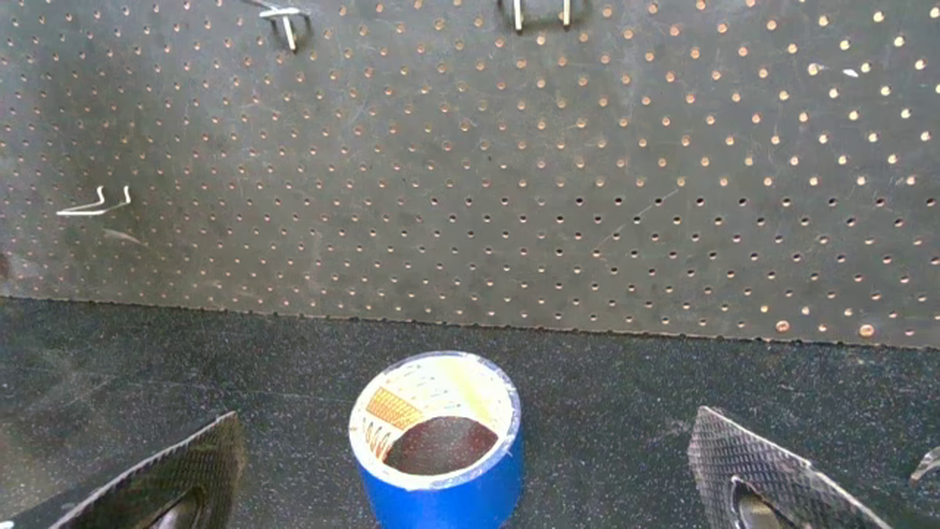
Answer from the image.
Input: how far ahead of the gripper tips is the tape roll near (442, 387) along its axis
(in cm) A rough figure will do.
Output: Around 15 centimetres.
Input: How far is the tape roll displaced sideways from the gripper fingers, in cm? A rough figure will do.
Output: 2 centimetres to the left.
